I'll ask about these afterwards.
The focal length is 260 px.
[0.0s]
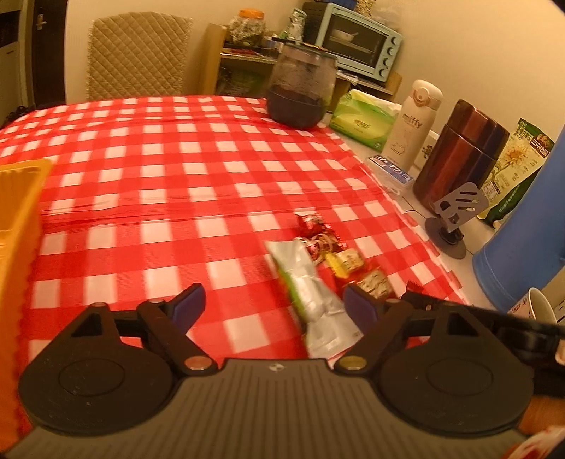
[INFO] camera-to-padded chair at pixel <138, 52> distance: 758 millimeters
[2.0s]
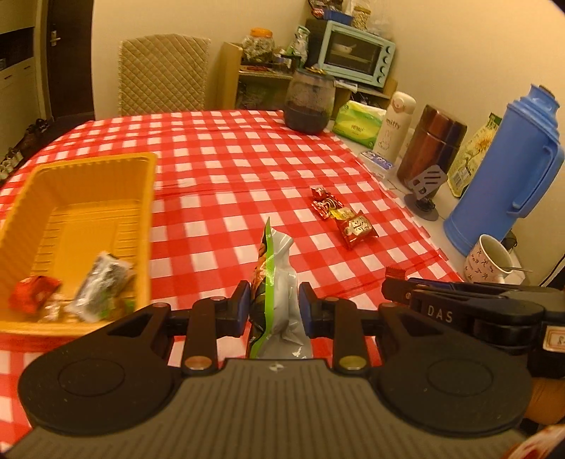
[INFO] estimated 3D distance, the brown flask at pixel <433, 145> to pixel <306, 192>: 316 millimeters
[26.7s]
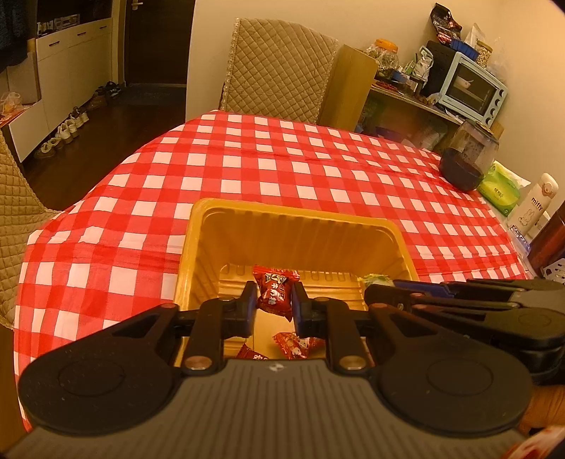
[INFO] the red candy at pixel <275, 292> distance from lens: 146 millimeters
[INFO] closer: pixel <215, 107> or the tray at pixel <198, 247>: the tray at pixel <198, 247>
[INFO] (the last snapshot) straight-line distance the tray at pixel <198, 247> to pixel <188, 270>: 24 millimeters
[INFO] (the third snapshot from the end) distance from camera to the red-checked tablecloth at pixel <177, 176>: 298 millimeters
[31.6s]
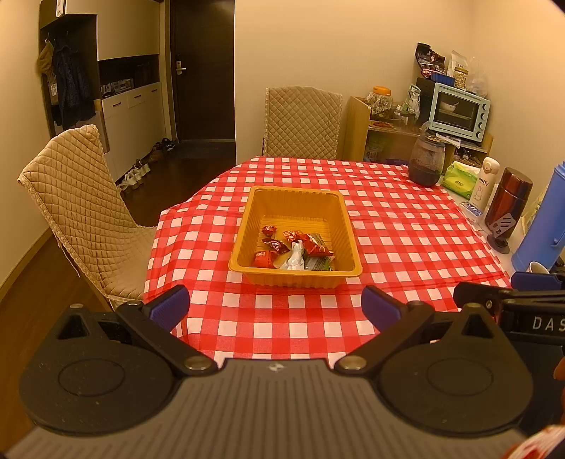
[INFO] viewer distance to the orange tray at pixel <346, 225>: 516 millimeters
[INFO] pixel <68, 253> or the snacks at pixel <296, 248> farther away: pixel <68, 253>
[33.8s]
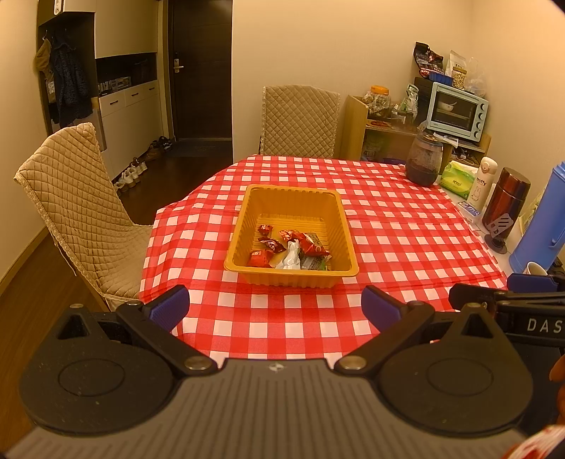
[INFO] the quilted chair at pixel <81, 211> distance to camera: 752 millimeters
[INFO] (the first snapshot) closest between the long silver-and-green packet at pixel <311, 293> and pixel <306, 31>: the long silver-and-green packet at pixel <311, 293>
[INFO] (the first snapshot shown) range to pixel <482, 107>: 717 millimeters
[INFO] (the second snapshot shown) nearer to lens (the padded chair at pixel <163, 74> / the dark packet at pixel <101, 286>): the dark packet
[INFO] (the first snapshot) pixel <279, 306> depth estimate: 214 millimeters
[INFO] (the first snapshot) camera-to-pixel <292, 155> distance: 407 millimeters
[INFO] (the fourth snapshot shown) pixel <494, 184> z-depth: 671 millimeters
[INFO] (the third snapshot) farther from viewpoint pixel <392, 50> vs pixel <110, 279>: pixel <392, 50>
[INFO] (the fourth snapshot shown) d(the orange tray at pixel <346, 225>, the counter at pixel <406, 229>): 214 millimeters
